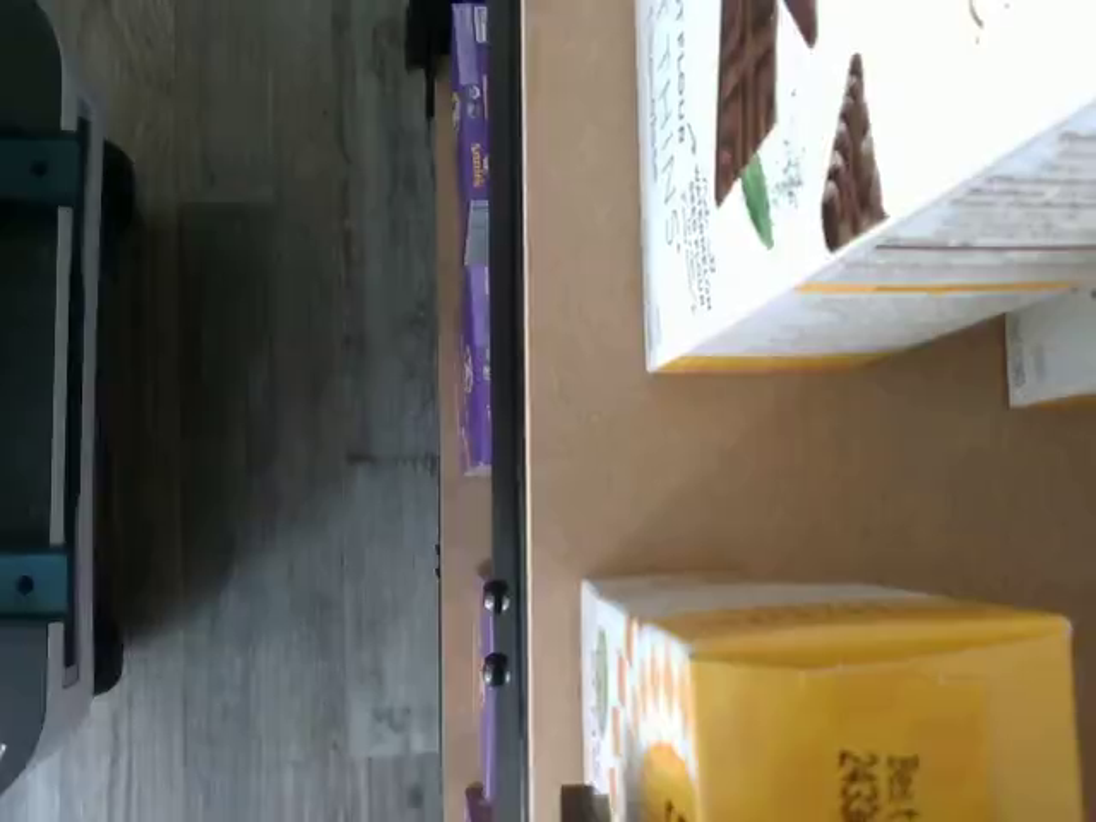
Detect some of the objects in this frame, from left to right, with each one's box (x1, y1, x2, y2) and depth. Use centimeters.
- gray plastic cart: [0, 0, 134, 793], 59.5 cm
- purple box: [452, 3, 491, 474], 71.9 cm
- small white box: [637, 0, 1096, 370], 13.8 cm
- small white box: [1007, 289, 1096, 408], 24.5 cm

